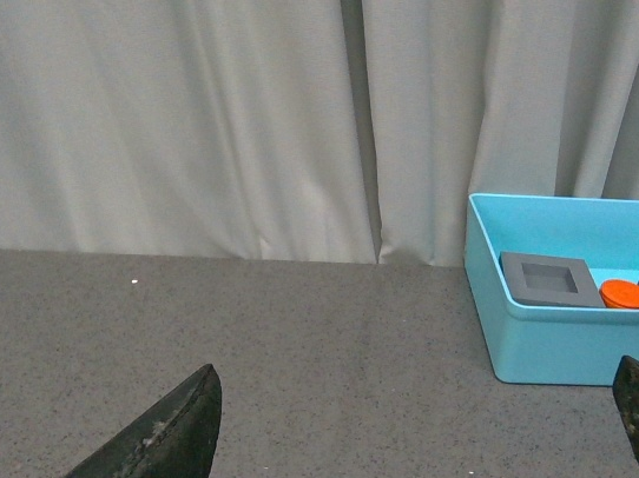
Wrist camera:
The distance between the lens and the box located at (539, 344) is 43.3 centimetres.
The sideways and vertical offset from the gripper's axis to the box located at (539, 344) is 14.9 centimetres to the right and 19.3 centimetres down.
